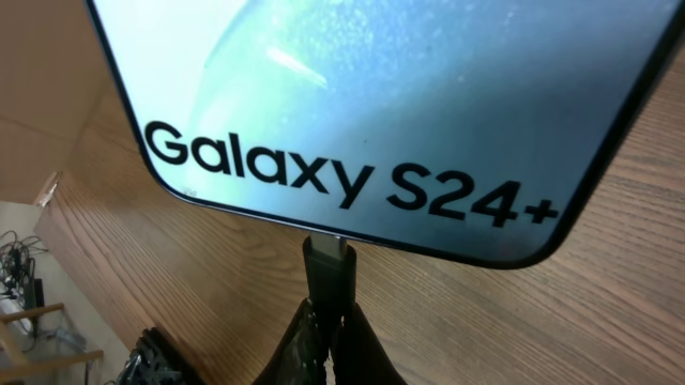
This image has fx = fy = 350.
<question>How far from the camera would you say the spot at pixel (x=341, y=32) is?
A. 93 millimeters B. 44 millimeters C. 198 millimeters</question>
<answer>B.</answer>
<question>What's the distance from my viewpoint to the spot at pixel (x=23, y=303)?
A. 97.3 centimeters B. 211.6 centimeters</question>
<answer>B.</answer>
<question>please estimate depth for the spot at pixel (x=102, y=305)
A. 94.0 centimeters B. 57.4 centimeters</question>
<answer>B.</answer>
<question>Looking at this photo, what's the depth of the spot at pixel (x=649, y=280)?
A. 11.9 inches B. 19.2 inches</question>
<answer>A.</answer>
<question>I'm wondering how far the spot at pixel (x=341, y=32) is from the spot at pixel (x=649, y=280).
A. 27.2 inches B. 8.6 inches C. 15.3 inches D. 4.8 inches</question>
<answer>C.</answer>
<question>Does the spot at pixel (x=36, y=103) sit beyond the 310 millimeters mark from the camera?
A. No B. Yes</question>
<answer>B.</answer>
